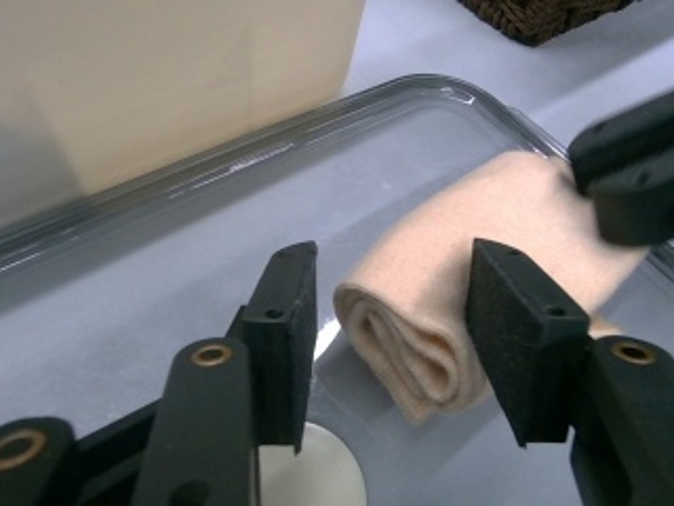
Give me the depth of the point at 165,57.
(A) 11.9 cm
(B) 24.4 cm
-> A
Give me the depth of the point at 100,190.
(A) 14.0 cm
(B) 24.5 cm
-> A
Give me the depth of the point at 432,372.
(A) 9.4 cm
(B) 6.4 cm
-> A
Give me the depth of the point at 338,100.
(A) 10.2 cm
(B) 18.1 cm
-> B
Give me the depth of the point at 11,165.
(A) 11.6 cm
(B) 19.5 cm
(C) 6.9 cm
(D) 4.1 cm
-> A
Give me the depth of the point at 319,163.
(A) 10.8 cm
(B) 25.1 cm
(C) 16.4 cm
(D) 38.2 cm
-> C
Give me the range from the camera to the point at 137,93.
(A) 8.2 cm
(B) 12.3 cm
-> B
